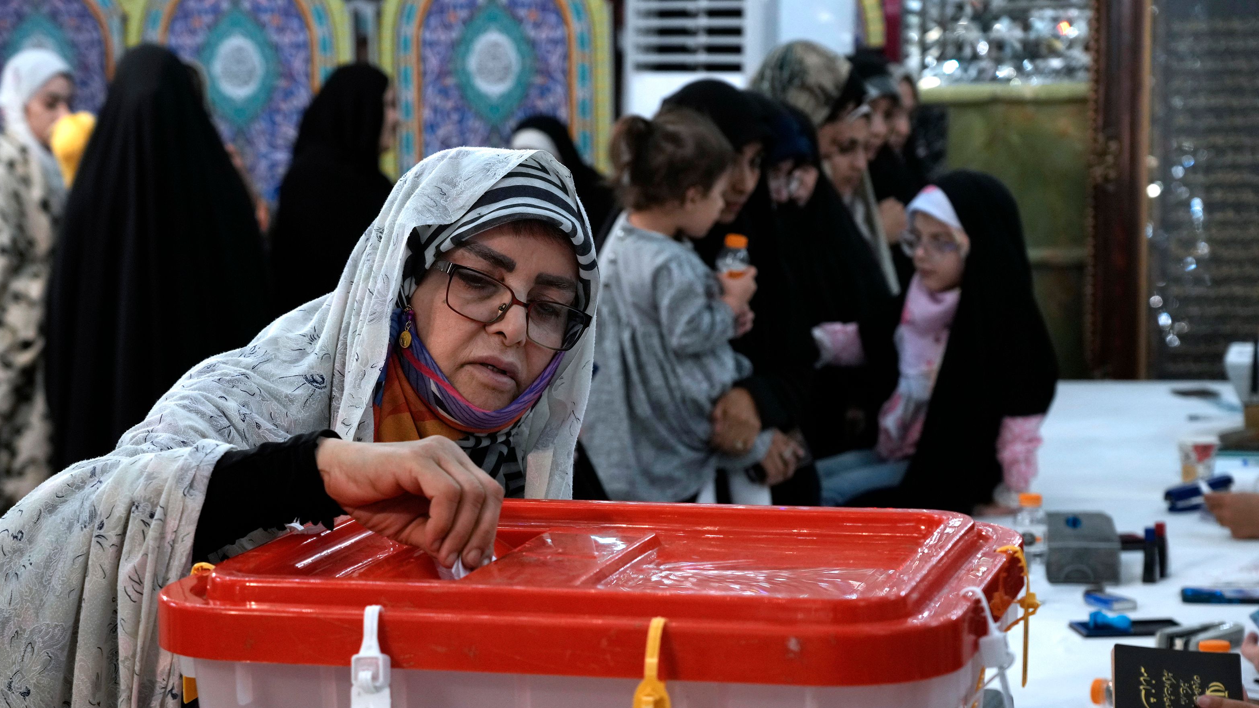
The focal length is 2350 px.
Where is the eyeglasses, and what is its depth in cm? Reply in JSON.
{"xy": [503, 299], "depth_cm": 216.8}
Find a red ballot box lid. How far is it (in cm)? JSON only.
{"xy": [615, 593], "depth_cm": 149.0}
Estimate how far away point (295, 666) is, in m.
1.56
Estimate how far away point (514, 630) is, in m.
1.49
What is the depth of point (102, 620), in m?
1.82
